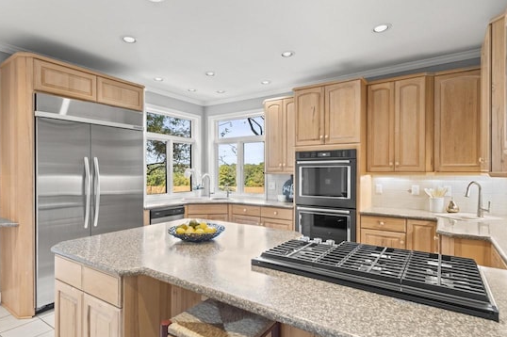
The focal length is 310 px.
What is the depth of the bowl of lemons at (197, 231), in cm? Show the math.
Edge pixels: (168, 230), (224, 230)
Actual size ≈ 35.0 cm
Size in the image = 224 - 168 = 56 px
Distance from the camera = focal length × actual size / size in the image = 310 × 35.0 / 56 = 193.8 cm
